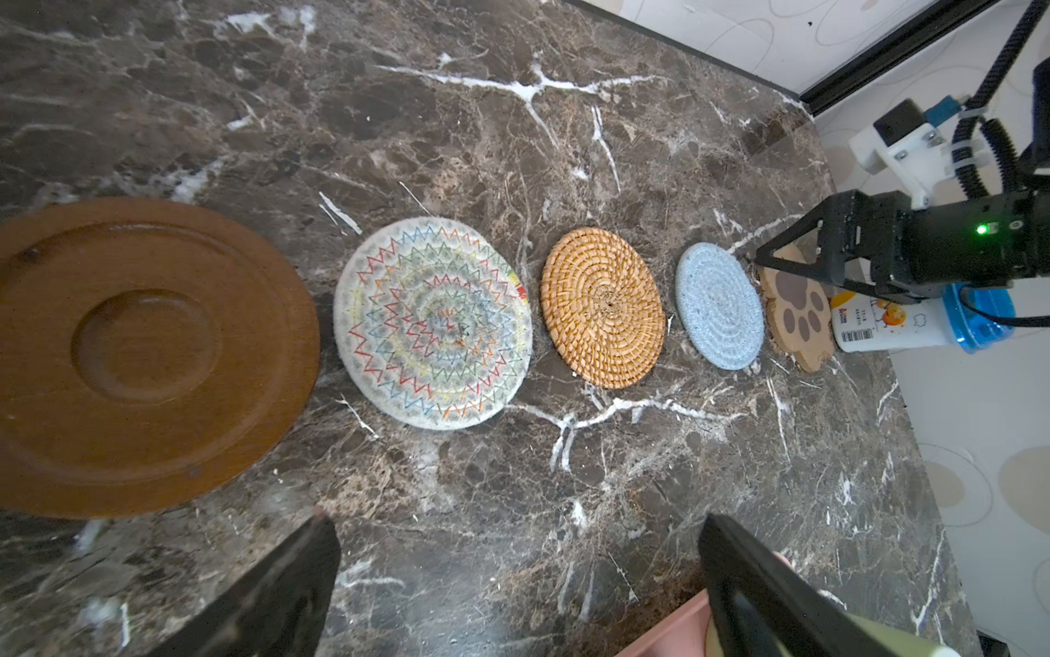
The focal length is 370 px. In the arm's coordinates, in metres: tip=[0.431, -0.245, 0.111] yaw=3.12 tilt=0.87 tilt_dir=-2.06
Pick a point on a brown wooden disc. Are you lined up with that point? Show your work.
Brown wooden disc: pixel (162, 343)
Where the gripper would land if lowered straight down: (419, 498)
Offset right in the image ≈ -0.102 m
Offset up in the image ≈ 0.057 m
Image right, in the arm's axes = (cos(yaw), sin(yaw)) = (cos(3.12), sin(3.12)) = (-1.000, 0.022)
Image up, in the arm's axes = (-sin(yaw), cos(yaw)) = (-0.022, -1.000)
Move = offset right * image right + offset up * image up = -0.102 * (-1.000, 0.022) + 0.057 * (-0.022, -1.000) = (0.101, -0.059) m
New position = tip + move = (0.431, -0.245) + (0.101, -0.059) = (0.532, -0.304) m
Length of the move = sqrt(0.101^2 + (-0.059)^2) = 0.117 m
Lined up (within 0.02 m)? 0.117 >= 0.02, so no
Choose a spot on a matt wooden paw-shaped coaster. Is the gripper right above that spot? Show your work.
Matt wooden paw-shaped coaster: pixel (796, 302)
Where the gripper would land if lowered straight down: (419, 498)
Offset right in the image ≈ 0.368 m
Offset up in the image ≈ 0.151 m
Image right, in the arm's axes = (cos(yaw), sin(yaw)) = (cos(3.12), sin(3.12)) = (-1.000, 0.022)
Image up, in the arm's axes = (-sin(yaw), cos(yaw)) = (-0.022, -1.000)
Move = offset right * image right + offset up * image up = 0.368 * (-1.000, 0.022) + 0.151 * (-0.022, -1.000) = (-0.371, -0.143) m
New position = tip + move = (0.431, -0.245) + (-0.371, -0.143) = (0.060, -0.388) m
Length of the move = sqrt((-0.371)^2 + (-0.143)^2) = 0.398 m
Lined up (within 0.02 m)? 0.398 >= 0.02, so no
